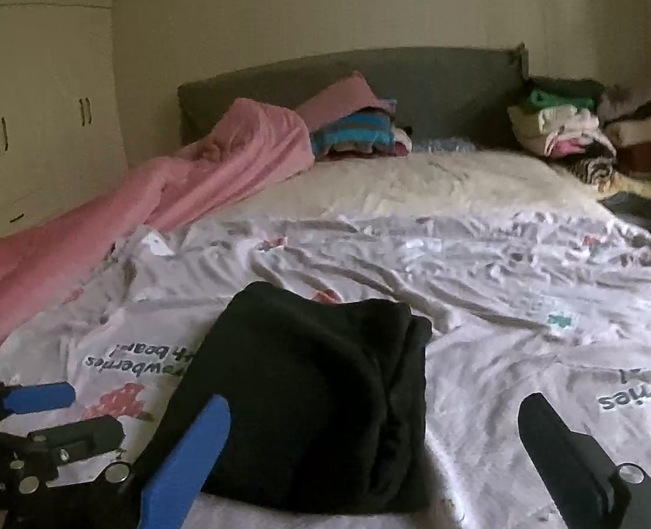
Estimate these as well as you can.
Input: I'd like the distance from the camera to the spot at (406, 72). Round it.
Output: 1.79 metres
Input: Depth to the spot at (542, 259), please. Round it.
Output: 0.48 metres
Input: Along the viewing direction, how far away is the spot at (216, 517)? Round it.
Output: 0.20 metres
Input: Would you say the spot at (596, 429) is behind the spot at (606, 82), depth-wise, from the camera's view? True or false?
Output: False
